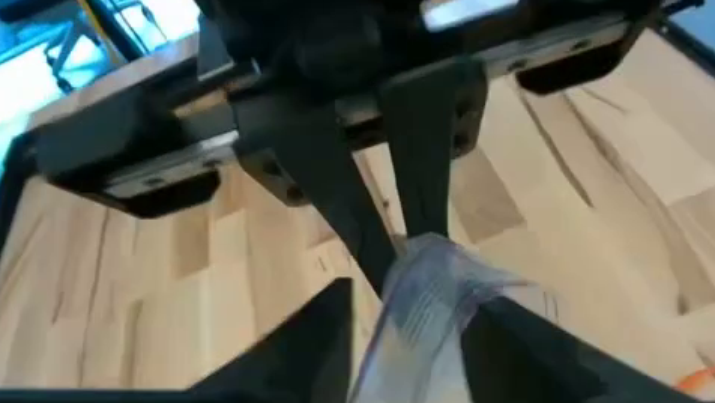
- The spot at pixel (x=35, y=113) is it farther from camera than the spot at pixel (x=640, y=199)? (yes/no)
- yes
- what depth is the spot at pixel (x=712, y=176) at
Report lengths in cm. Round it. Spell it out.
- thirty-three centimetres
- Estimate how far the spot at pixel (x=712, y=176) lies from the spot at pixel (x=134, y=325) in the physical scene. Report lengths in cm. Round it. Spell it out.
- forty-seven centimetres
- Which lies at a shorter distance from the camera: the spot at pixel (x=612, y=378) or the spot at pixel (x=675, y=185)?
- the spot at pixel (x=612, y=378)
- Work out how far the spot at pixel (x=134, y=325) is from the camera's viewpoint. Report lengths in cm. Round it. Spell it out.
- forty-three centimetres
